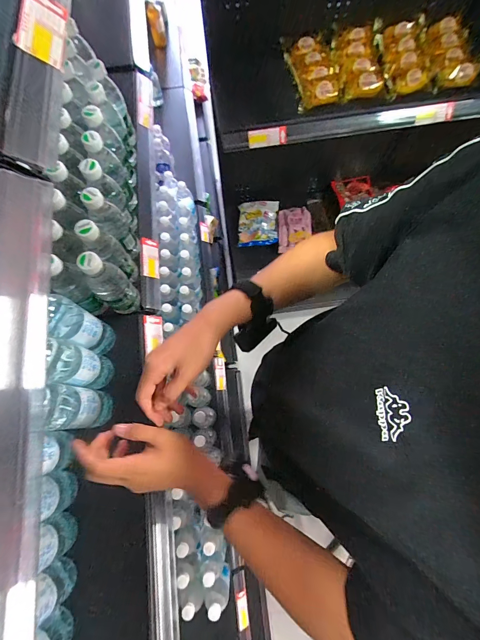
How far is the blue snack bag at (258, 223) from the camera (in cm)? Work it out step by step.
Opposite edges: (258, 201), (258, 246)
Physical span ≈ 19.1 cm
Span in pixels = 246 - 201 = 45 px
Focal length ≈ 310 px
Depth = focal length · physical span / span in pixels = 310 · 19.1 / 45 = 131.6 cm
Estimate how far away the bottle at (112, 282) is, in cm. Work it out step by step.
Opposite edges: (79, 254), (136, 311)
Physical span ≈ 14.2 cm
Span in pixels = √((136 - 79)² + (311 - 254)²) = 81 px
Depth = focal length · physical span / span in pixels = 310 · 14.2 / 81 = 54.3 cm
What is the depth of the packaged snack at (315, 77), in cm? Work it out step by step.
Opposite edges: (303, 36), (325, 105)
Physical span ≈ 17.8 cm
Span in pixels = √((325 - 303)² + (105 - 36)²) = 72 px
Depth = focal length · physical span / span in pixels = 310 · 17.8 / 72 = 76.6 cm
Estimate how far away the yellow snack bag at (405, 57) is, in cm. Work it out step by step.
Opposite edges: (401, 21), (408, 95)
Physical span ≈ 18.0 cm
Span in pixels = √((408 - 401)² + (95 - 21)²) = 74 px
Depth = focal length · physical span / span in pixels = 310 · 18.0 / 74 = 75.4 cm
